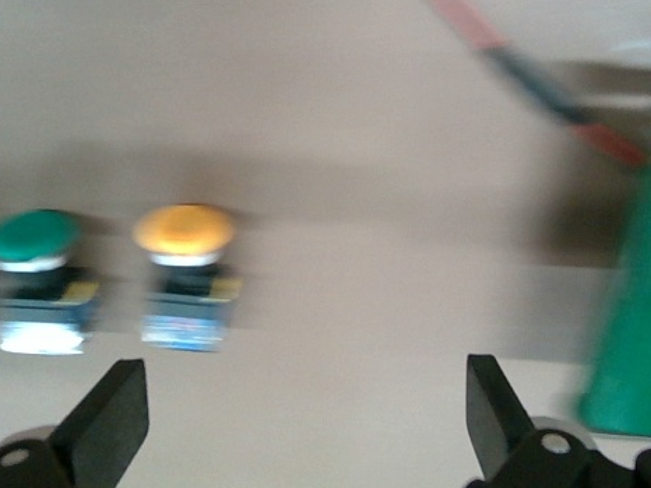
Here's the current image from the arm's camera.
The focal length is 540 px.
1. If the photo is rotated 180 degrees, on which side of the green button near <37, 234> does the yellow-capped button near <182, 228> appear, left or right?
left
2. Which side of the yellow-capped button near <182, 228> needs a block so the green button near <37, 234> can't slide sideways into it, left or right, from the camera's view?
left
